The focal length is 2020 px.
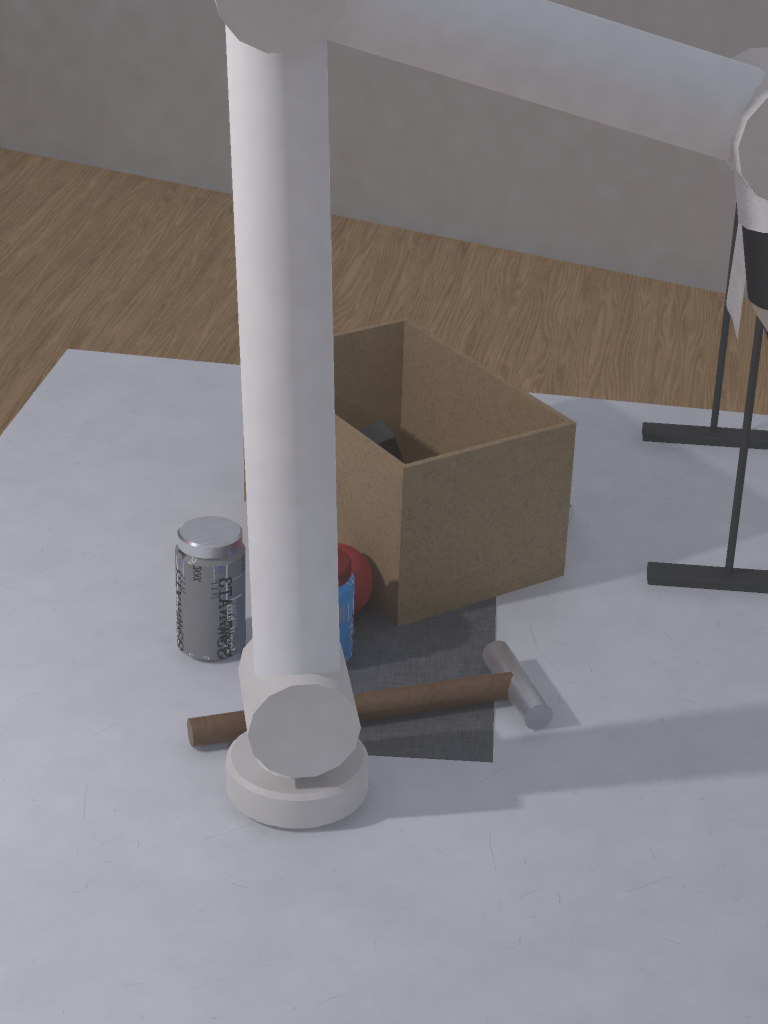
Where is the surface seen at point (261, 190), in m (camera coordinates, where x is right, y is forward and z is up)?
(-0.086, 1.410, 0.225)

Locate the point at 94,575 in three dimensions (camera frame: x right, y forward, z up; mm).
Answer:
(-287, 2000, -63)

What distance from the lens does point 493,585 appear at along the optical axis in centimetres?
197.5

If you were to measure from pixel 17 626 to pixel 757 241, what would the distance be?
0.811 m

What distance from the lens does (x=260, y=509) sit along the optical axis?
60.52 inches

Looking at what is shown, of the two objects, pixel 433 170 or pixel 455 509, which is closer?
pixel 455 509

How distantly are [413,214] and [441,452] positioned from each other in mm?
2736

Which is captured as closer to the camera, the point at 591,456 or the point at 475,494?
the point at 475,494

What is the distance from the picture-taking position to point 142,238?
4.734 m

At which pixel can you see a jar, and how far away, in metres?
(210, 588), 1.822 metres

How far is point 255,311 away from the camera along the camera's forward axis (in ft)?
4.782

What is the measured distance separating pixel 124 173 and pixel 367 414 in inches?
122.99

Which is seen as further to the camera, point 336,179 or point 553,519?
point 336,179

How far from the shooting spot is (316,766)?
1624 millimetres

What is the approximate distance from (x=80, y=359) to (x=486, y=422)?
2.055 feet

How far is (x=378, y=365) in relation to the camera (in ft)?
7.099

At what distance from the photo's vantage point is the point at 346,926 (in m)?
1.539

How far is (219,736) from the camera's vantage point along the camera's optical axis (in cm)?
173.3
